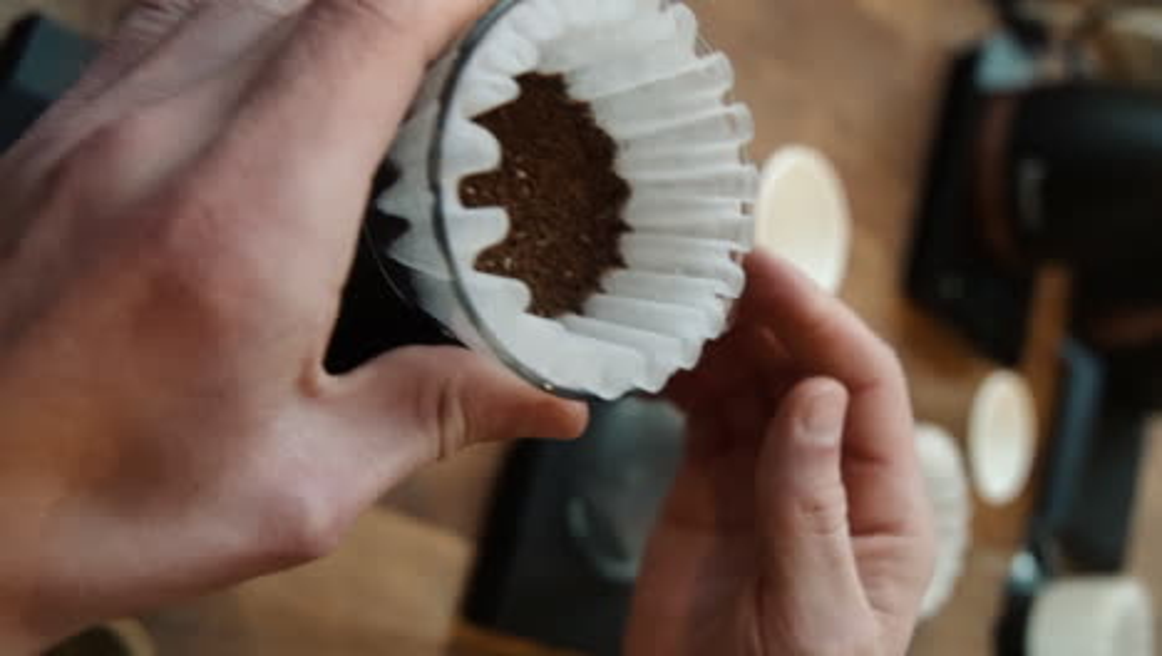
Question: Estimate, in the real 3D scene, the distance from the white cup at (805, 214) to the coffee grounds mound at (552, 197).
[A] 264 mm
[B] 442 mm
Answer: A

Question: From where the camera stands, is the coffee grounds mound or the white cup at (805, 214) closer?
[A] the coffee grounds mound
[B] the white cup
Answer: A

Question: Can you tell how far the surface at (909, 222) is from the camera?
[A] 775 mm
[B] 3125 mm
[C] 1556 mm
[D] 386 mm
Answer: A

